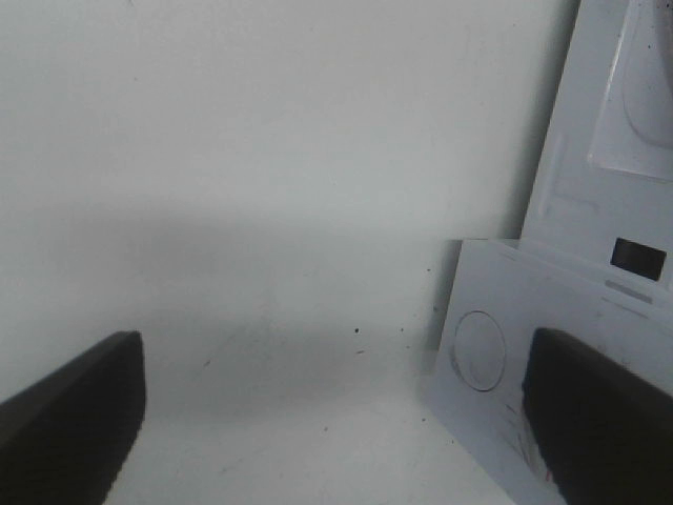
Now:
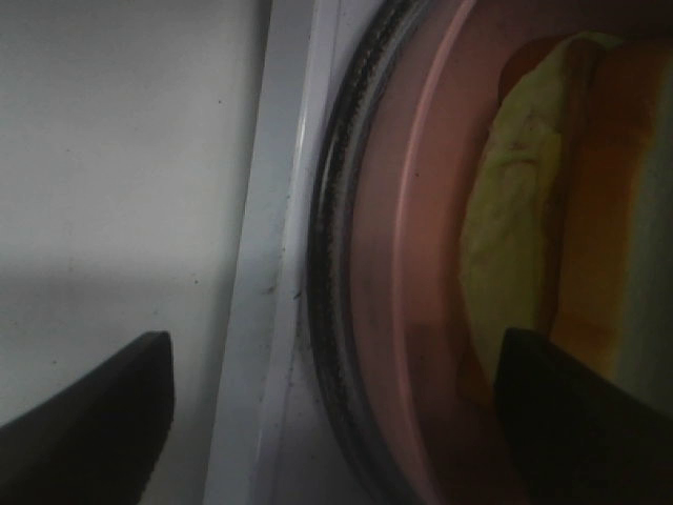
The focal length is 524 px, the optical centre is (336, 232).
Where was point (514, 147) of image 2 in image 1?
out of view
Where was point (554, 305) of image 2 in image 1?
out of view
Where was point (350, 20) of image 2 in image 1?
out of view
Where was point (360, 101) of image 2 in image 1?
out of view
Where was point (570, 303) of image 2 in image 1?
out of view
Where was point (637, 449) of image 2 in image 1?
on the gripper
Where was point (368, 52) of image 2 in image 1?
out of view
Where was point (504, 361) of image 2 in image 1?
on the gripper
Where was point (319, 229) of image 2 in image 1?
out of view
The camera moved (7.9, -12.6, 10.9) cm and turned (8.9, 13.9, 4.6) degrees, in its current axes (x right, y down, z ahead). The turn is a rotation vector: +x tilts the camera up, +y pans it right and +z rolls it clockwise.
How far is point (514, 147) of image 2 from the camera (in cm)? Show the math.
Match in image 1: out of view, so can't triangulate
Depth ≈ 17.3 cm
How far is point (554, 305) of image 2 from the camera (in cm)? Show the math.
Match in image 1: out of view, so can't triangulate
Depth ≈ 17.3 cm
